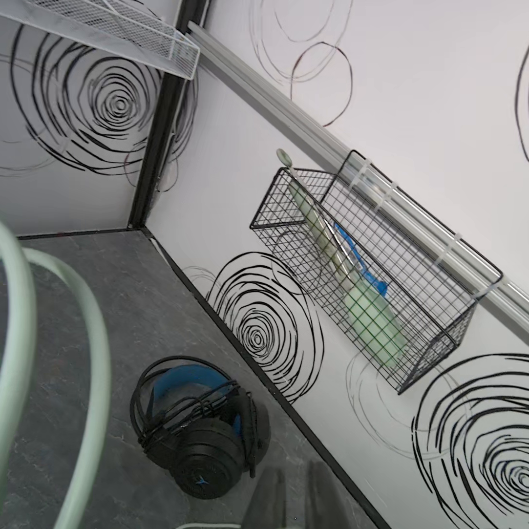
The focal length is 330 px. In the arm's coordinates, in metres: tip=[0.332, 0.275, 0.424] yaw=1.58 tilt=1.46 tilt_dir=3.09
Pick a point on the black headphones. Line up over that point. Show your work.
Black headphones: at (200, 436)
Going straight down, the gripper lands: below the picture
Offset right in the picture ≈ 0.042 m
Offset up in the picture ≈ 0.208 m
Picture right, in the arm's axes = (cos(yaw), sin(yaw)) = (cos(1.58), sin(1.58)) = (-0.009, 1.000)
Picture up, in the arm's axes = (-sin(yaw), cos(yaw)) = (-1.000, -0.009)
Move = offset right × picture right + offset up × picture up = 0.042 × (-0.009, 1.000) + 0.208 × (-1.000, -0.009) = (-0.208, 0.040) m
New position = tip + move = (0.332, 0.275) + (-0.208, 0.040) = (0.124, 0.315) m
Distance to move = √((-0.208)² + 0.040²) = 0.212 m
Lined up before the move (within 0.02 m)? 0.212 ≥ 0.02, so no
